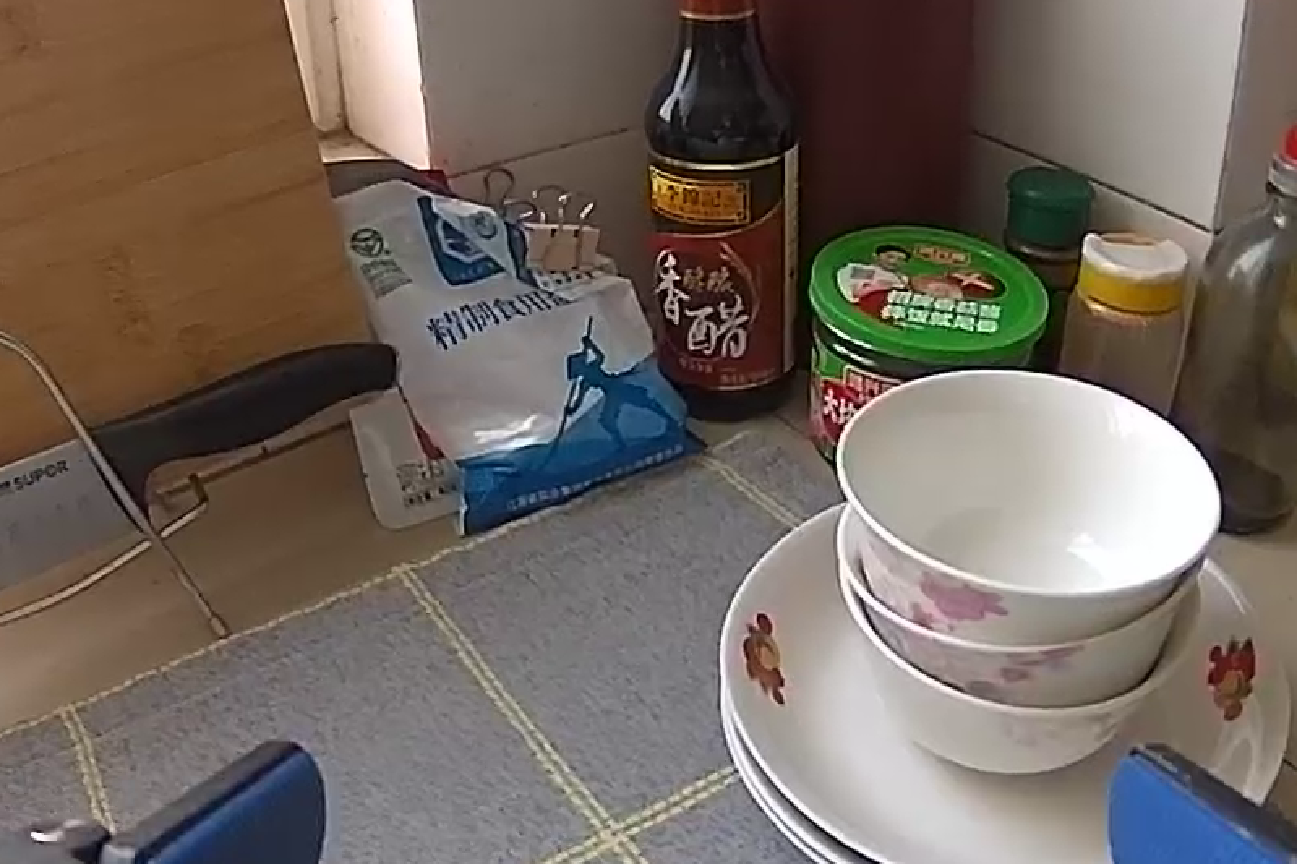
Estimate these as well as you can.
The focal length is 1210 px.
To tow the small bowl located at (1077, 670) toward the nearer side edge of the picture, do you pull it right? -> Yes
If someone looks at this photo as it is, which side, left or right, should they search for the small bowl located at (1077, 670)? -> Right
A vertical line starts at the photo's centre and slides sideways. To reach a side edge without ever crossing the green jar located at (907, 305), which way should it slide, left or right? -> Left
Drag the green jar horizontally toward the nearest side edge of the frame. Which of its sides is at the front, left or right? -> Right
